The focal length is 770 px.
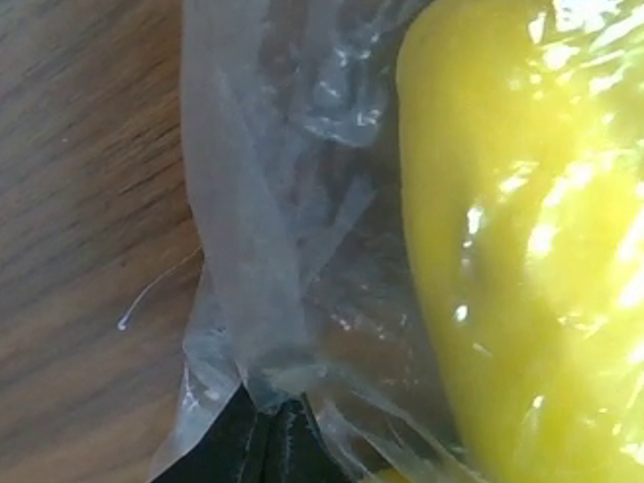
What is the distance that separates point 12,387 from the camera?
155 millimetres

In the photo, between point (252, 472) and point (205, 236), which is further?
point (205, 236)

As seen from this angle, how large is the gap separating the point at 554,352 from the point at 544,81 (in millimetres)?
31

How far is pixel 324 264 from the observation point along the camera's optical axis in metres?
0.14

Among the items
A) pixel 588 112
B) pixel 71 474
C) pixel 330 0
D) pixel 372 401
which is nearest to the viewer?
pixel 588 112

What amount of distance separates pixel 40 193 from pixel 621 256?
0.314ft

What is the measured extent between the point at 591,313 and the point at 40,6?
90 millimetres

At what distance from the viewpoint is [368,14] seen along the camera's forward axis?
119mm

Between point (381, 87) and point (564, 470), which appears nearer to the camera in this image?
point (564, 470)

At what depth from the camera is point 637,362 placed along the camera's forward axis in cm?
8.8

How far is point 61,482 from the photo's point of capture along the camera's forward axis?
0.563ft

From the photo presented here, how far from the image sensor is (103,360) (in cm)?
15.4

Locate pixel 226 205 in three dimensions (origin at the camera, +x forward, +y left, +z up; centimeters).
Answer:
(13.3, 1.6, 0.6)

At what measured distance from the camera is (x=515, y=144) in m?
0.09

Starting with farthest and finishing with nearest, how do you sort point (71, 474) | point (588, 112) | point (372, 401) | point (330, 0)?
point (71, 474) → point (372, 401) → point (330, 0) → point (588, 112)

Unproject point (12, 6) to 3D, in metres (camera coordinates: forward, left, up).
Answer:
(0.116, 0.047, 0.035)

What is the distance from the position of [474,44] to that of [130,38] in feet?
0.20

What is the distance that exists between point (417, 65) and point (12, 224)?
82 millimetres

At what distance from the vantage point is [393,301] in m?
0.14

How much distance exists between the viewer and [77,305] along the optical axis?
0.15m

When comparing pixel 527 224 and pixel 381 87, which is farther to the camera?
pixel 381 87

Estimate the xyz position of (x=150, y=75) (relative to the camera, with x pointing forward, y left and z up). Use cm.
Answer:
(12.4, 2.8, 2.7)
